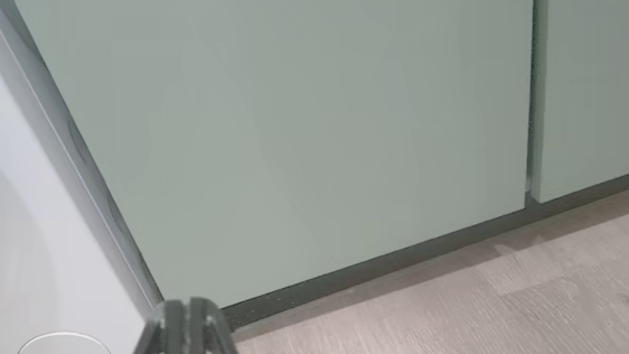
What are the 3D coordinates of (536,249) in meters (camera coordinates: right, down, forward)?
(0.280, 0.097, 0.779)

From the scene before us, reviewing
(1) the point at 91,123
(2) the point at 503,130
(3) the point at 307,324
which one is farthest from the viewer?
(3) the point at 307,324

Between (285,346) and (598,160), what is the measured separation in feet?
1.358

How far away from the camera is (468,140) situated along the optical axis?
0.637 meters

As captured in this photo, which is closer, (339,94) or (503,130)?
(339,94)

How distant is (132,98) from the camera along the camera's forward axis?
49.6 cm

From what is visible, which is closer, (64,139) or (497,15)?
(64,139)

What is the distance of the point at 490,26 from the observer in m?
0.578

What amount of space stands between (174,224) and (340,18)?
0.828 feet

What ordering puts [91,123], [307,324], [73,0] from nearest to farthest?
[73,0], [91,123], [307,324]

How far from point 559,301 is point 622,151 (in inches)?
7.07

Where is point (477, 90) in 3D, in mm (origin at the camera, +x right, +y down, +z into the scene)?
(154, -81, 609)

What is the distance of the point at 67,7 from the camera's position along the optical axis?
0.444 m

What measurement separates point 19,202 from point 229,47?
0.245 metres

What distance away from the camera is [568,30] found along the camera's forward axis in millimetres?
608

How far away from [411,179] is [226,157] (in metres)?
0.208

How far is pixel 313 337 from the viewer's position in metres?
0.710

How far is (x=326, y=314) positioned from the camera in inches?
29.19

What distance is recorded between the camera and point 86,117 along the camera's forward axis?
489 millimetres

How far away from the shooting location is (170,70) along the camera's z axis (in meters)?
0.496

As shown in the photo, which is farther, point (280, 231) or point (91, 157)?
point (280, 231)

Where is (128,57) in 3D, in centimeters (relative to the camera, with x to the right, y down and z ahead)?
(-16.1, -10.5, 47.8)

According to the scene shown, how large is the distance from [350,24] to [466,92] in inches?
5.78
